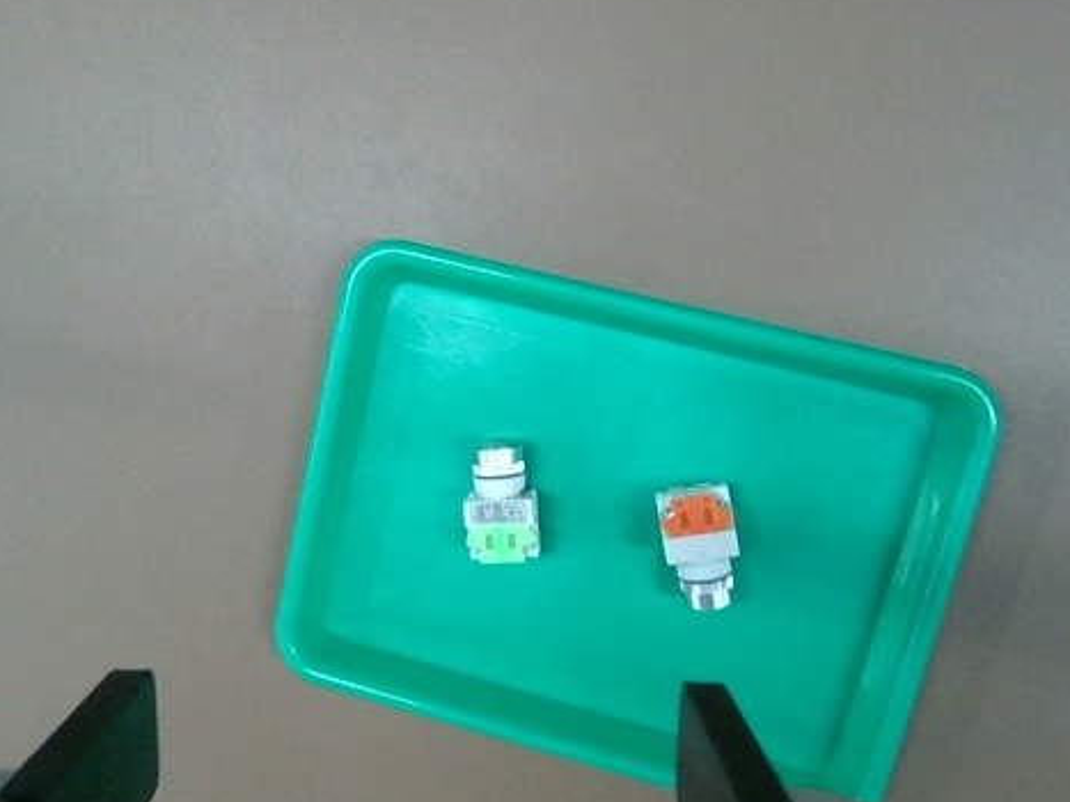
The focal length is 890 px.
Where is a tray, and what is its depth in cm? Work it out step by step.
Location: (851, 450)
Edge pixels: (310, 462), (945, 607)
Apparent size = sqrt((945 - 310)**2 + (607 - 462)**2) = 651 px
True size ~ 33.6 cm
Depth = focal length * true size / apparent size = 890 * 33.6 / 651 = 45.9 cm
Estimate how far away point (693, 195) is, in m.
0.460
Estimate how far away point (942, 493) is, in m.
0.446
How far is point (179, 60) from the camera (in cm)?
49.3
